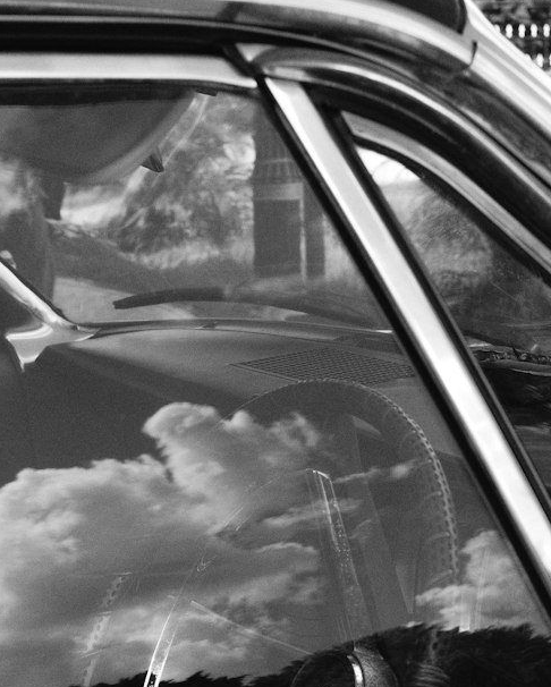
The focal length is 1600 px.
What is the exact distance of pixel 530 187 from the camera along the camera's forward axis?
115 cm

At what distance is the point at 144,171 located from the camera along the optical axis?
1120 mm

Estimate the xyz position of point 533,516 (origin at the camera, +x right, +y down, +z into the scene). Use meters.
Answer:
(0.18, 0.12, 1.11)

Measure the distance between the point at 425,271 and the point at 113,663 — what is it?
1.15 feet

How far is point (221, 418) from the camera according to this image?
1205 millimetres

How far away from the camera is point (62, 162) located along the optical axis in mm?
1106

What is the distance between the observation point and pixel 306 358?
48.9 inches

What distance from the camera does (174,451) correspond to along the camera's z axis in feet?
3.82

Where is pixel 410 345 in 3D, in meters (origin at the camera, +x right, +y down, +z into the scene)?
(0.09, 0.00, 1.11)

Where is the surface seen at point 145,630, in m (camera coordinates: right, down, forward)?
(-0.09, 0.20, 1.12)

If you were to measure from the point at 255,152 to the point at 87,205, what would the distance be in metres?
0.13

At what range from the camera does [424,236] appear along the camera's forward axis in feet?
3.73

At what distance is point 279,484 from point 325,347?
0.11 meters

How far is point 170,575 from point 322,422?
0.18 metres

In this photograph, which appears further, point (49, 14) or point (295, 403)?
point (295, 403)

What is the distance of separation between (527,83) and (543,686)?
437mm

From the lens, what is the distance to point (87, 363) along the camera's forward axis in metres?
1.30

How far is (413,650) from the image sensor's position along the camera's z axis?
118 centimetres

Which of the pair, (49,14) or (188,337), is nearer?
(49,14)

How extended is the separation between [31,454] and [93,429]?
52 millimetres
